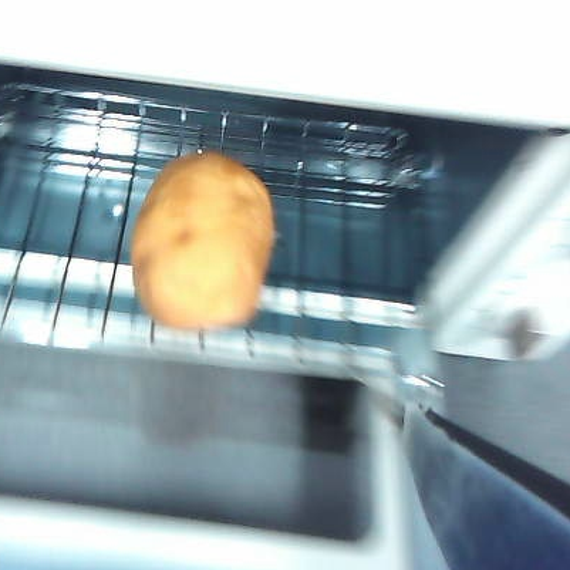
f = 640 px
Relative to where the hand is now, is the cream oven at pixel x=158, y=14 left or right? Left
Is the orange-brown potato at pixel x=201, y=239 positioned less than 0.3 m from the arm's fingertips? Yes
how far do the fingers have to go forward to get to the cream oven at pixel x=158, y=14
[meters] Approx. 0.124 m
